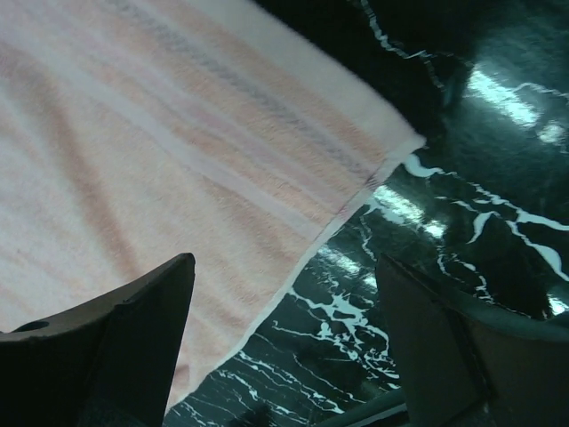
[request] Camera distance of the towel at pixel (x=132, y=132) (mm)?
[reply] 221
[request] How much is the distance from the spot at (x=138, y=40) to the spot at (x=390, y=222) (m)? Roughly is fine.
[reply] 0.17
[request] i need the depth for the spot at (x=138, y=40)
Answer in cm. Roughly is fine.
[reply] 18
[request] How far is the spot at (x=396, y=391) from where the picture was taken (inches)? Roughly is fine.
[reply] 12
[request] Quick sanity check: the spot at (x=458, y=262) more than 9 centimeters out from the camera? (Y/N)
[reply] Y
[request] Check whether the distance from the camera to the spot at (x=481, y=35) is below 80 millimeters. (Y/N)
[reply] N
